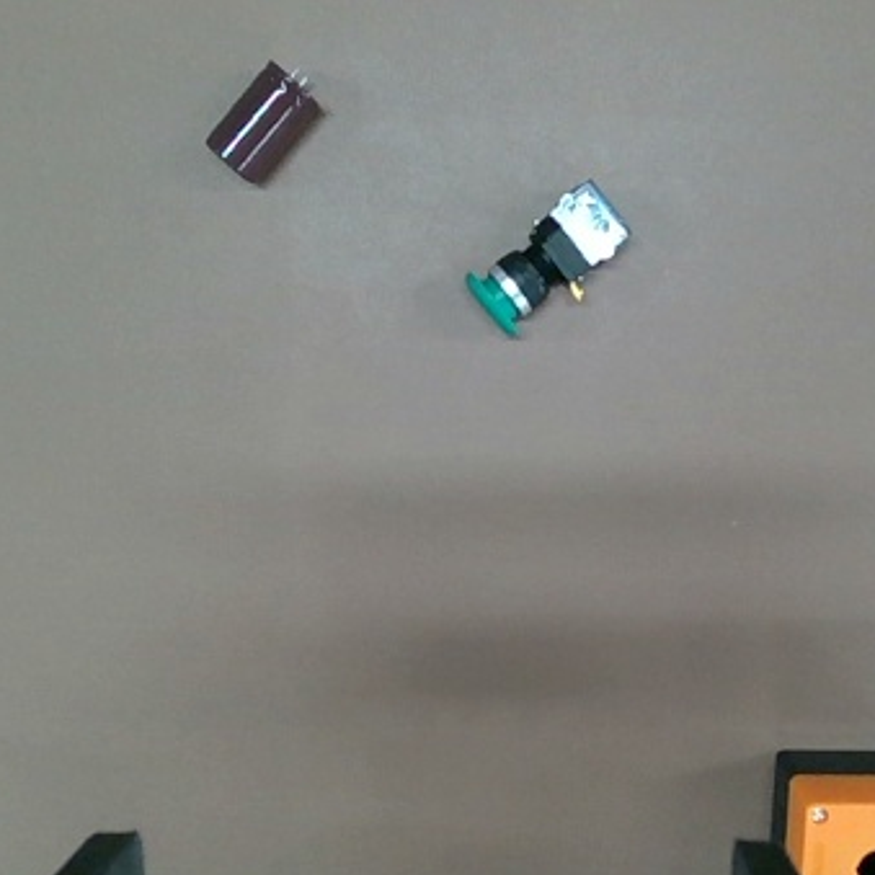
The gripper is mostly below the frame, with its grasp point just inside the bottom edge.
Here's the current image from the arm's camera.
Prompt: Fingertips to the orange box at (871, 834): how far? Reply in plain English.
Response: Around 40.2 cm to the orange box.

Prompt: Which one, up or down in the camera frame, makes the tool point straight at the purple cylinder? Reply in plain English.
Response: Head up to aim at the purple cylinder.

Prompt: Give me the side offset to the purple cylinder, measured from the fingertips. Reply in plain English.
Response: Something like 10.2 cm left.

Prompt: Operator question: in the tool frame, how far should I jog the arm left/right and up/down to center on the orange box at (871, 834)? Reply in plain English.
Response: It's 19.4 cm right and 14.8 cm down in the gripper's frame.

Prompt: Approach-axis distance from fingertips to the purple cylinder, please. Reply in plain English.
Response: The purple cylinder: 33.5 cm.

